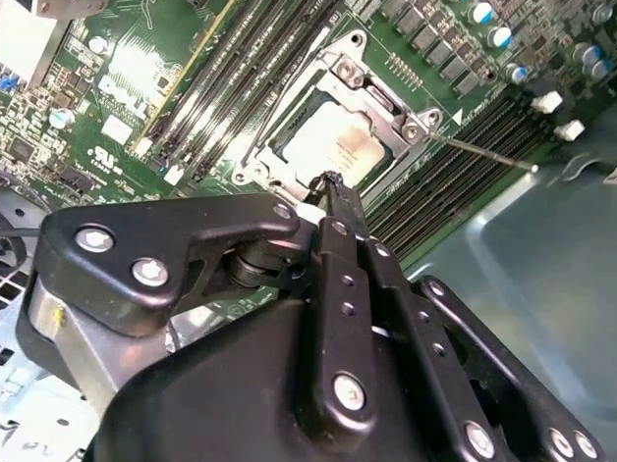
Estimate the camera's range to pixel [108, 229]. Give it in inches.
3 in
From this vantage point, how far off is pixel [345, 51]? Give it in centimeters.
19 cm
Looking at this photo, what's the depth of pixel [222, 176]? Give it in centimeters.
22 cm
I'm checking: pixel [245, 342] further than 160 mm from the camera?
no
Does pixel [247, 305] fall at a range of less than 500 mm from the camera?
yes
